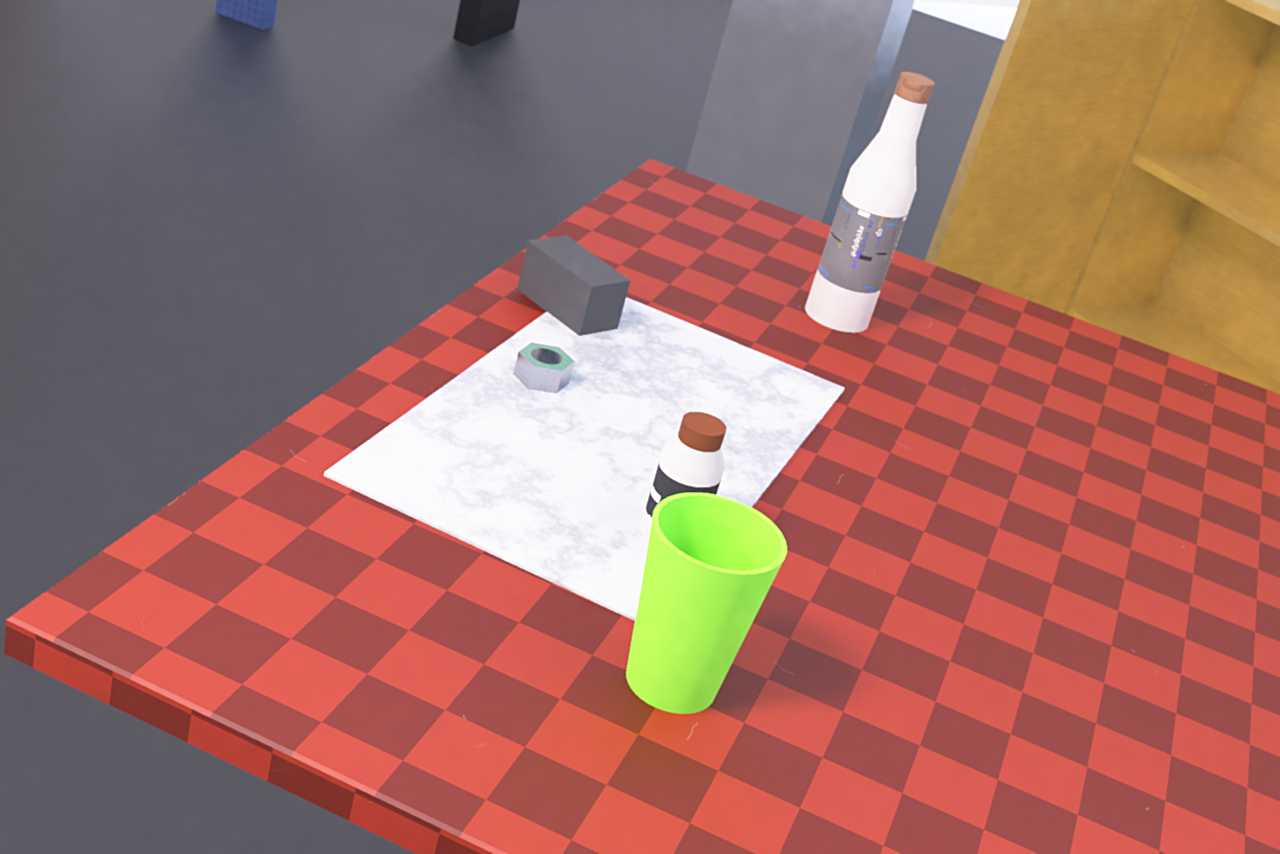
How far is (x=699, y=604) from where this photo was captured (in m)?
0.889

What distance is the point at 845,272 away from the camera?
4.710 feet

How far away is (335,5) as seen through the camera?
398.4cm

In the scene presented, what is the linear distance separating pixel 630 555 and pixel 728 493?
0.127 m

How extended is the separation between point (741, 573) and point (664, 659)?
0.078m

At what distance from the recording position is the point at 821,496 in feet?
3.922

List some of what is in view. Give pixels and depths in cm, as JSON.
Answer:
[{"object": "bottle", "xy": [871, 215], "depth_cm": 140.7}, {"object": "nut", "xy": [543, 367], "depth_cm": 121.3}]

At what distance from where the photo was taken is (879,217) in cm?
140.7

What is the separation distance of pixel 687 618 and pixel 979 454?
497mm

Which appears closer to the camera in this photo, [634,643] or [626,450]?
[634,643]

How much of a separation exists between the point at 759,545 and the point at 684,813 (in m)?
0.161

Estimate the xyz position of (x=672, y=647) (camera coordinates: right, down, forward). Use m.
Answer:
(0.018, 0.124, 0.911)

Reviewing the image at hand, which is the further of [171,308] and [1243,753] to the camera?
[171,308]

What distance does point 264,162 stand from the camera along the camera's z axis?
10.039 feet

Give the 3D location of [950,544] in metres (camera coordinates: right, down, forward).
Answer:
(0.227, 0.086, 1.181)

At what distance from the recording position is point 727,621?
898 millimetres

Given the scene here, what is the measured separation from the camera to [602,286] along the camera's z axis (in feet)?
4.282

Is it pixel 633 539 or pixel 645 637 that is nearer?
pixel 645 637
